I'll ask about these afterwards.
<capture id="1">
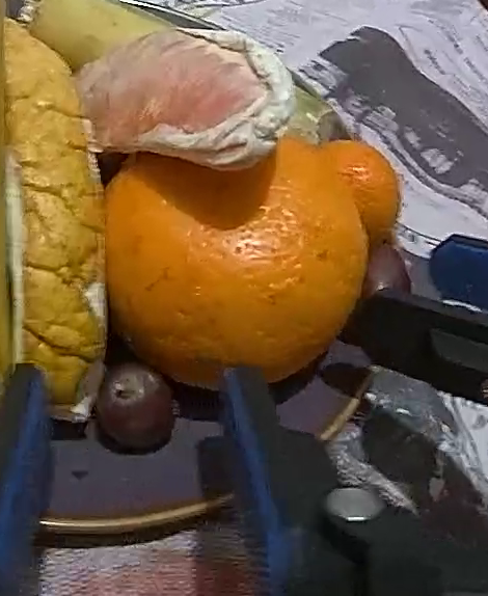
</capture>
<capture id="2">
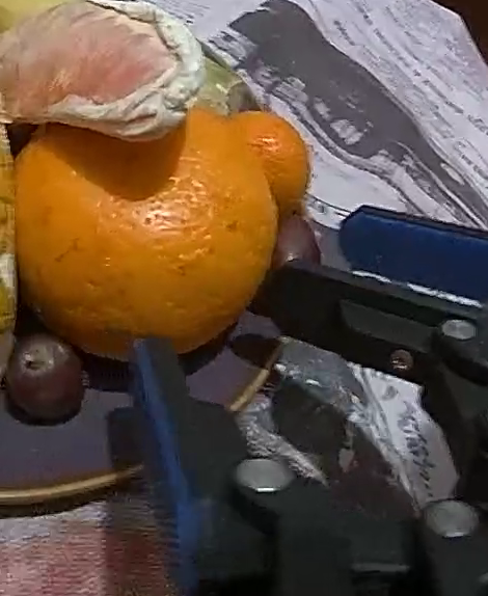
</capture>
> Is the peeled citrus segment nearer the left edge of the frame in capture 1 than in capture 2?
No
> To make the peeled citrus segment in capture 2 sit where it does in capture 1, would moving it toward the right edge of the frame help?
Yes
